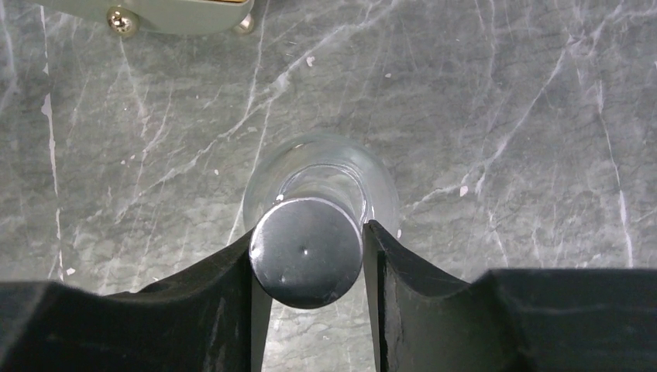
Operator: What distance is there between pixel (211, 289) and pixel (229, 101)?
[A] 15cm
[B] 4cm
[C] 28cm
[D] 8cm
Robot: C
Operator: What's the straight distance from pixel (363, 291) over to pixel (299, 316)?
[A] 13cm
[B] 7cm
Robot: B
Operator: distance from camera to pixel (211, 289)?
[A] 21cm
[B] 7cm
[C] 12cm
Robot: B
